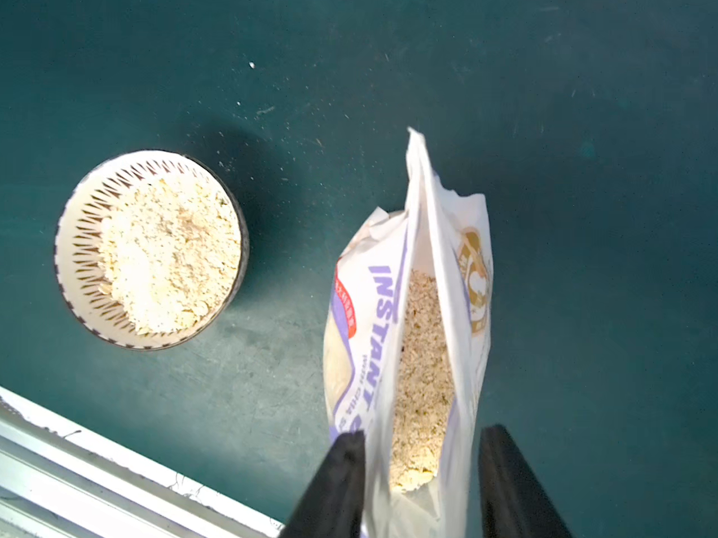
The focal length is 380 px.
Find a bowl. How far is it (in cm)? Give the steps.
Location: (122, 172)
Opposite edges: (80, 181), (215, 316)
Apparent size = sqrt((215 - 80)^2 + (316 - 181)^2) = 191 px
Actual size: about 11.3 cm
Distance = focal length * actual size / apparent size = 380 * 11.3 / 191 = 22.5 cm
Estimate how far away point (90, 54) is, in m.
0.294
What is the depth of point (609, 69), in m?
0.305
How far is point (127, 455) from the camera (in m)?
0.279
